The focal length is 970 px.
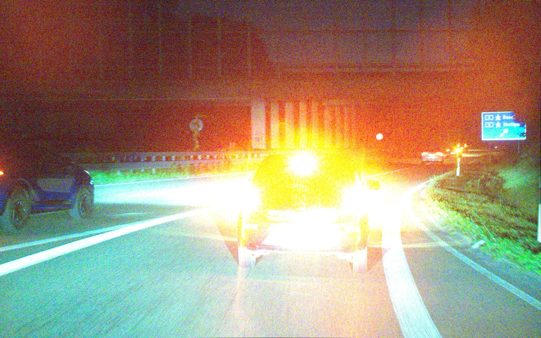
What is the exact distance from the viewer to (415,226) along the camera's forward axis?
2061 cm

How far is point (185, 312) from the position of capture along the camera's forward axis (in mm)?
9248

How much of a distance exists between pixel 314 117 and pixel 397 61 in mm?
13913

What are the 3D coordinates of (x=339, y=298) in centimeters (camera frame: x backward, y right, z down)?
(-1034, 76, 142)

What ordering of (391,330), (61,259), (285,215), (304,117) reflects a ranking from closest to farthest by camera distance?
(391,330), (285,215), (61,259), (304,117)

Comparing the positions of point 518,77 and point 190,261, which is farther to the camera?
point 518,77

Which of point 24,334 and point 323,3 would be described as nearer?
point 24,334

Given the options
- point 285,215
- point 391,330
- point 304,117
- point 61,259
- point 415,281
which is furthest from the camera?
point 304,117

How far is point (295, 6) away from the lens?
2601 inches

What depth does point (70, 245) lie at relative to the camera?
15.0 m

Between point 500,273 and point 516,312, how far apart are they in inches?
132

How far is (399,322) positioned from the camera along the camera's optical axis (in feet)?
30.0

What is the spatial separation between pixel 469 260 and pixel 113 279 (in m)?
5.78

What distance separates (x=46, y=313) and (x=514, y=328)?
4.37 metres

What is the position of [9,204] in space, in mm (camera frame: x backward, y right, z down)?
(-15932, -4274, 639)

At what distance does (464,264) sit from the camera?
13.9 m

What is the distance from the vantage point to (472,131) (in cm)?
6114

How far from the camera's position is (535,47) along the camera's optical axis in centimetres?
2352

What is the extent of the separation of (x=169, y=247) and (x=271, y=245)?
15.3 ft

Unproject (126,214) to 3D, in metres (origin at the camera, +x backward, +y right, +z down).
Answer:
(-21.52, -3.17, 1.09)

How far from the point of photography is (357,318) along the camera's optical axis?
919 cm

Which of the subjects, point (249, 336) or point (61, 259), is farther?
point (61, 259)

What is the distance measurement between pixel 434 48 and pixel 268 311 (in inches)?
2324
